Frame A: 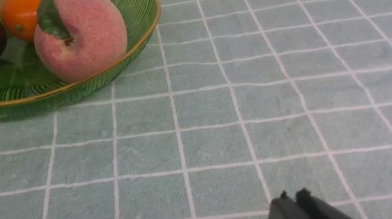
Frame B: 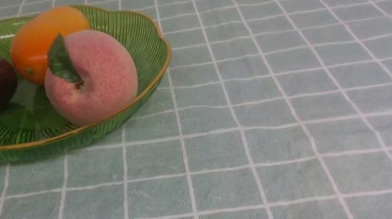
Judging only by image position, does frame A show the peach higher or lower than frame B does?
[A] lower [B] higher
[B] higher
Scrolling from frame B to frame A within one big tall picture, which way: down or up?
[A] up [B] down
[B] down
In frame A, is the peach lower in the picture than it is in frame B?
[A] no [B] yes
[A] no
